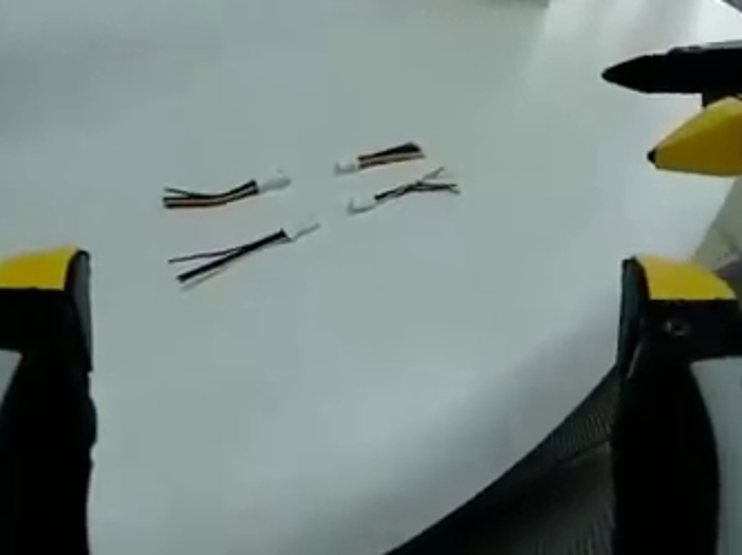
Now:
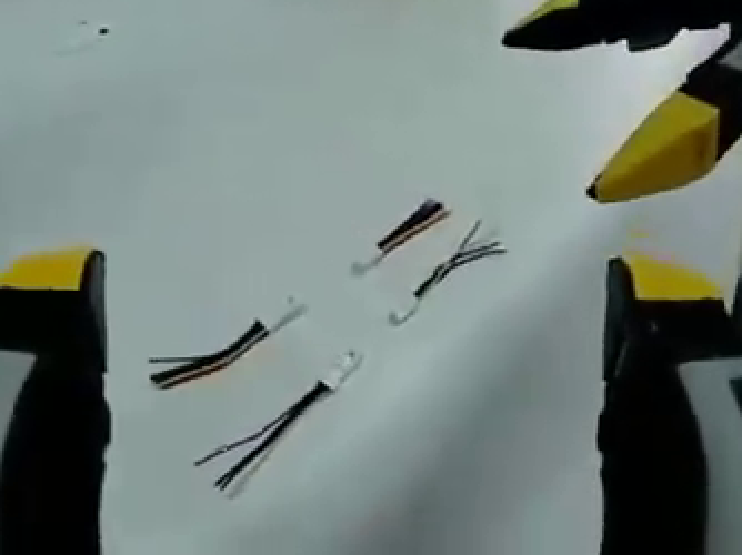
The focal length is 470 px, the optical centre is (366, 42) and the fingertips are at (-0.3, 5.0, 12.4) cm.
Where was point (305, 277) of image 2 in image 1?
[296, 162]
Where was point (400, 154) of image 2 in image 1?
[401, 110]
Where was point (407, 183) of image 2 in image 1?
[399, 129]
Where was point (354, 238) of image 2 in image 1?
[342, 149]
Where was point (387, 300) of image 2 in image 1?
[352, 195]
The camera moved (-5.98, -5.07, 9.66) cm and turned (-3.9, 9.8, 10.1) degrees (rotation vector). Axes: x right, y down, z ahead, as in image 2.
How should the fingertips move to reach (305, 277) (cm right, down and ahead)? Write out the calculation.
Same point in image 1: (296, 162)
Lens distortion: too large to triangulate
Estimated depth ≈ 24.1 cm
Right of the camera ≈ -3.5 cm
Down from the camera ≈ 13.3 cm
Offset = (right, down, depth) - fingertips = (-3.5, 13.3, 24.1) - (-0.3, 5.0, 12.4) = (-3.2, 8.3, 11.7) cm
If I closed now, would that point be between the fingertips? no
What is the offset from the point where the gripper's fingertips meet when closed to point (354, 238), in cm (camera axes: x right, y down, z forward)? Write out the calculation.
Same point in image 1: (342, 149)
Lens distortion: too large to triangulate
Estimated depth ≈ 27.1 cm
Right of the camera ≈ -0.7 cm
Down from the camera ≈ 12.1 cm
Offset = (right, down, depth) - fingertips = (-0.7, 12.1, 27.1) - (-0.3, 5.0, 12.4) = (-0.4, 7.1, 14.7) cm
If I closed now, would that point be between the fingertips? no
